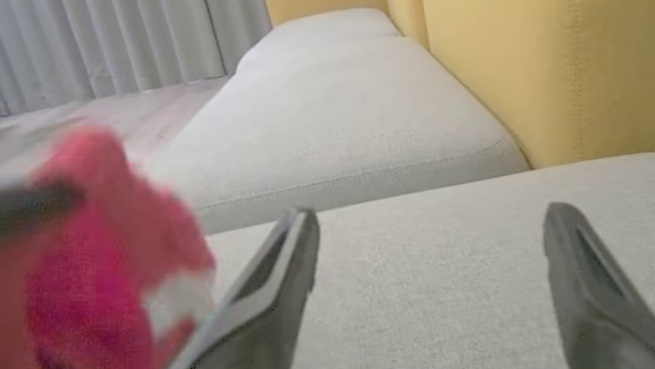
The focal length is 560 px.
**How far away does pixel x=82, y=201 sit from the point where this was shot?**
Around 0.21 meters.

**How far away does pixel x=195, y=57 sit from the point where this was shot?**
Around 3.97 meters.

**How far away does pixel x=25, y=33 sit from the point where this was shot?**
Around 3.92 meters.

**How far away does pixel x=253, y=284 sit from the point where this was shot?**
Around 0.10 meters.

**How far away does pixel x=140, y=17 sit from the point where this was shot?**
Around 3.88 meters.

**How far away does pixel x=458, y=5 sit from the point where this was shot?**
Around 1.14 meters.

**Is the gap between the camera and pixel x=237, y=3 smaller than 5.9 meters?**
Yes.

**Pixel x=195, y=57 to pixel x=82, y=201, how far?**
Around 3.94 meters.

